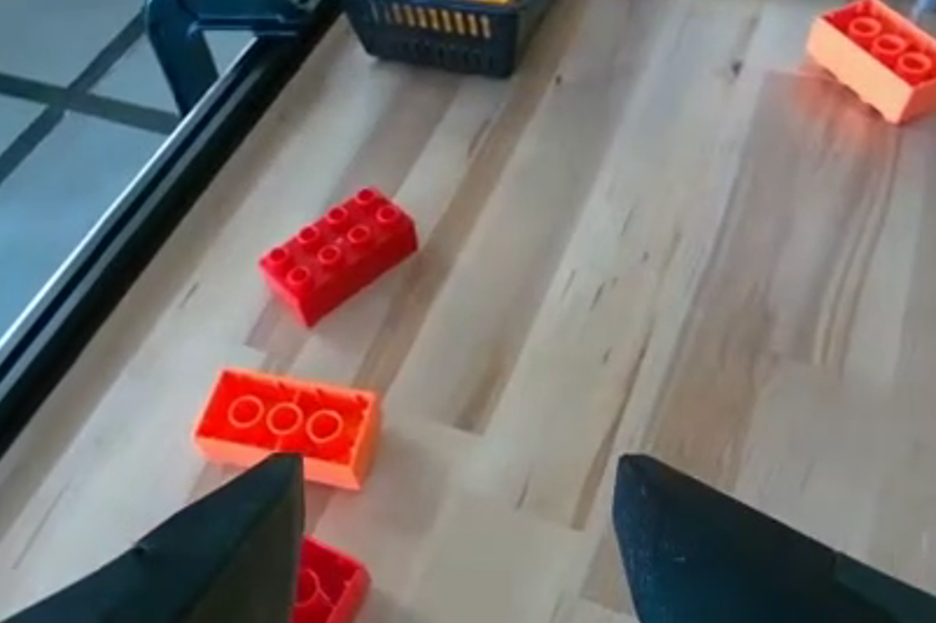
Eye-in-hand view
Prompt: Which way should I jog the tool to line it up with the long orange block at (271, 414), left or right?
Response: Left.

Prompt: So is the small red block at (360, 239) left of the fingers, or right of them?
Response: Left.

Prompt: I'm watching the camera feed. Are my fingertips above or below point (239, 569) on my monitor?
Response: Above.

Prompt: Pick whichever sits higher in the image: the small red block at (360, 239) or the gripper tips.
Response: The small red block at (360, 239).

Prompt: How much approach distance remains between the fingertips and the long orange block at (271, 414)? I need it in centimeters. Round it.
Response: 16 centimeters.

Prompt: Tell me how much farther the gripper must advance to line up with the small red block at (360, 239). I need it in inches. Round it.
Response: 9 inches.

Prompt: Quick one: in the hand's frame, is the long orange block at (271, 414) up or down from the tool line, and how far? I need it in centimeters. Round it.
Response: Down 6 centimeters.

